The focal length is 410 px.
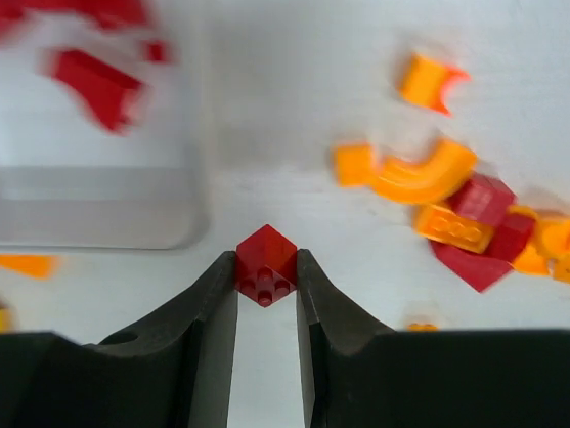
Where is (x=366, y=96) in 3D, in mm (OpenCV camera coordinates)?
(33, -47, 161)

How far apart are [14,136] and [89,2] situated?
0.073 metres

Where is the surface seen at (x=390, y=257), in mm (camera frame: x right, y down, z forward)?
(52, 21, 199)

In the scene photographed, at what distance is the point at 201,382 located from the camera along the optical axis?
0.258ft

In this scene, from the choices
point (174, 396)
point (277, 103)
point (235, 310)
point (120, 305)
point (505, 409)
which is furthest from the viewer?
point (120, 305)

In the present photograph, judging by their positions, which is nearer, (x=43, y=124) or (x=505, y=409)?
(x=505, y=409)

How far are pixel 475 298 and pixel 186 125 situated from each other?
6.54 inches

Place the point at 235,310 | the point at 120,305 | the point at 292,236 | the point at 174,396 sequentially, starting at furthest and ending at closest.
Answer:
the point at 120,305
the point at 292,236
the point at 235,310
the point at 174,396

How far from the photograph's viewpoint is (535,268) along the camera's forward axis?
18.5cm

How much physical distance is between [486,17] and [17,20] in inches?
6.62

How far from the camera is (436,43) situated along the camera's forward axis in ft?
0.490

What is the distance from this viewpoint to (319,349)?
0.064 m

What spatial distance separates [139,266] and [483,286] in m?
0.169

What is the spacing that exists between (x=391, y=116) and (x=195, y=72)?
0.262ft

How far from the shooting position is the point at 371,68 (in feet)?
0.509

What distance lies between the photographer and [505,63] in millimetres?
152

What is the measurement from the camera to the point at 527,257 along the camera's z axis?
0.181 metres

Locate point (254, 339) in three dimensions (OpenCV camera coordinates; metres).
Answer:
(-0.018, 0.072, 0.233)

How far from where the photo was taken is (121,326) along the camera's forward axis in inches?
9.20

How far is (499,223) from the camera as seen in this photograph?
16.9cm

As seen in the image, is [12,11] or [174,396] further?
[12,11]

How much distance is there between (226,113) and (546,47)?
125 millimetres
